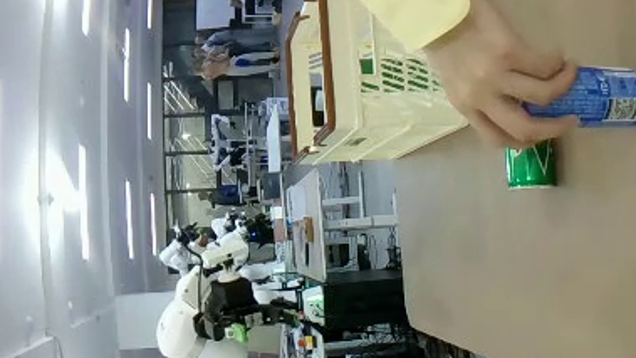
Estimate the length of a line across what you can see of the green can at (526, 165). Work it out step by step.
True span ~ 5.5 cm
Edges: (505, 168), (556, 163)
Span in the image = sqrt((556 - 505)**2 + (168 - 163)**2) = 51 px
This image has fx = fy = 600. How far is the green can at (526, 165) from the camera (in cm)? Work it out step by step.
Depth = focal length * true span / span in the image = 600 * 5.5 / 51 = 64.7 cm
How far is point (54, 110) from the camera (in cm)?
378.5
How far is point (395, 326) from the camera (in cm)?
364.6
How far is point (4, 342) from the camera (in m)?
2.902
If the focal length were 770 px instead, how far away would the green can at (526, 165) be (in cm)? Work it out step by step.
Depth = focal length * true span / span in the image = 770 * 5.5 / 51 = 83.0 cm
